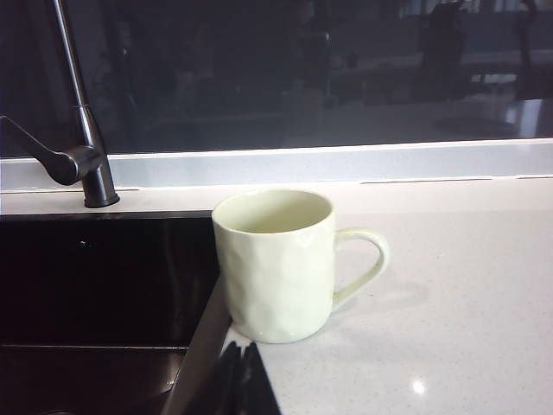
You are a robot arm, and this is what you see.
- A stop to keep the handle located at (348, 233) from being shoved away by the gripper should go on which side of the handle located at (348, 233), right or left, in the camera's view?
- Right
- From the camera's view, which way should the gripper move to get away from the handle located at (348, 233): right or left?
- Left
